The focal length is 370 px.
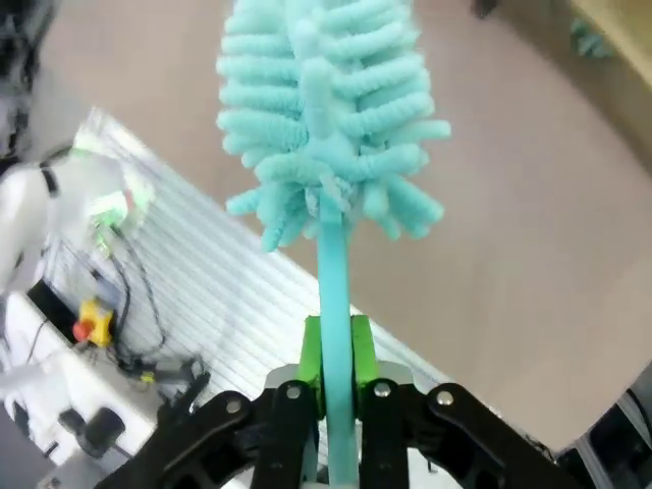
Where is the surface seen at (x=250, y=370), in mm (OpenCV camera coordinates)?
(-150, 237, 700)

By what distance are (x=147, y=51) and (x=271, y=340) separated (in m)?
0.540

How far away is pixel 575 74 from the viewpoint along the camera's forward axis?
1.159 ft

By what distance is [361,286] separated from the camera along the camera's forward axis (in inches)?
18.60

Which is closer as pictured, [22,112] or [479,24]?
[479,24]

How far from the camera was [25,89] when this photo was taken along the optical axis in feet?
4.613

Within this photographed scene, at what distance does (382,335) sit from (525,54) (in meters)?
0.497

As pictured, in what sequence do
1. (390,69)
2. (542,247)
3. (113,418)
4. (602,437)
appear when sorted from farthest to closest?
(602,437) → (113,418) → (542,247) → (390,69)

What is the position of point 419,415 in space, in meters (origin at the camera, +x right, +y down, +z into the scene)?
(0.026, 0.046, 0.094)

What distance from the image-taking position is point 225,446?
9.0 cm

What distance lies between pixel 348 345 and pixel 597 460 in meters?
1.643

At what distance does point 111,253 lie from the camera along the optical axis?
2.163 feet

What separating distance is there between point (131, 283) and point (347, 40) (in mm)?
734

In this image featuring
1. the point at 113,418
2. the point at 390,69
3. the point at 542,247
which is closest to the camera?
the point at 390,69

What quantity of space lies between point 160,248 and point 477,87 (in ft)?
1.964

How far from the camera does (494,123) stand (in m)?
0.393

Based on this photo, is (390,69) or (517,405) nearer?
(390,69)

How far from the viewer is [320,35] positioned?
9.4 cm

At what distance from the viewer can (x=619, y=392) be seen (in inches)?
17.32

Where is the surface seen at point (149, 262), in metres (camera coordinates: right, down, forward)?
(-0.347, 0.021, 0.672)

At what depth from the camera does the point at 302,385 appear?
0.102 meters

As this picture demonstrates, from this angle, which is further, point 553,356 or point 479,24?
point 553,356

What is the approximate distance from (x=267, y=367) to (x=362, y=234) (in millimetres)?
376
